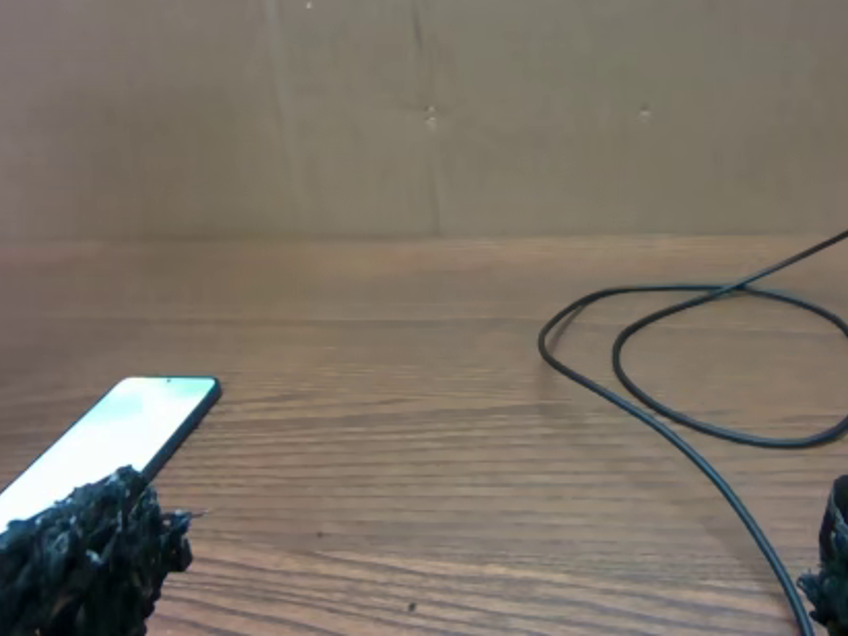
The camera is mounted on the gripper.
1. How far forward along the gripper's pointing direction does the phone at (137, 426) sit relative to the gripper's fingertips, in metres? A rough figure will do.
About 0.25 metres, forward only.
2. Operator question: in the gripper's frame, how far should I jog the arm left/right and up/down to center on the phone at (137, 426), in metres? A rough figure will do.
The gripper should go 0.22 metres left and 0.19 metres down.
